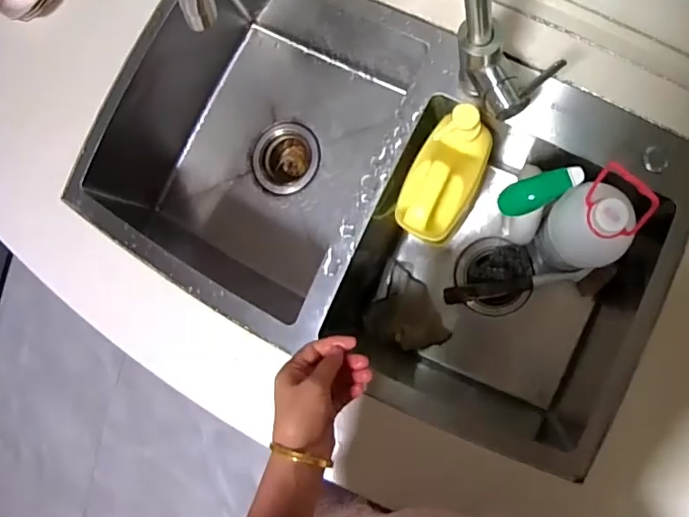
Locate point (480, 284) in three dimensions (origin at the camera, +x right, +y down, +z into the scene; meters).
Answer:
(0.189, 0.037, 0.763)

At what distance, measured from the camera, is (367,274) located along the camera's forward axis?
81.9 cm

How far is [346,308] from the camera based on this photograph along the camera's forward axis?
80.4 centimetres

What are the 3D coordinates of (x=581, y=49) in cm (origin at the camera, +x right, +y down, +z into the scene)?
(26.6, -24.1, 56.5)

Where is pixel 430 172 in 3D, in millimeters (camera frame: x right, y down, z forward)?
(91, -92, 583)

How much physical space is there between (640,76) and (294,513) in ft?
1.925

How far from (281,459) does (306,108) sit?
0.609 metres

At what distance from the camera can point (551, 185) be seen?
54.0 centimetres

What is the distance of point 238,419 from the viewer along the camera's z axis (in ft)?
2.099

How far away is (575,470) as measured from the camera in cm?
54.5

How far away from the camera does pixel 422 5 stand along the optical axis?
0.615m

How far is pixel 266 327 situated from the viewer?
2.082ft

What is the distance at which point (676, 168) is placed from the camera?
0.546 m

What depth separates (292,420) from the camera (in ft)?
1.455
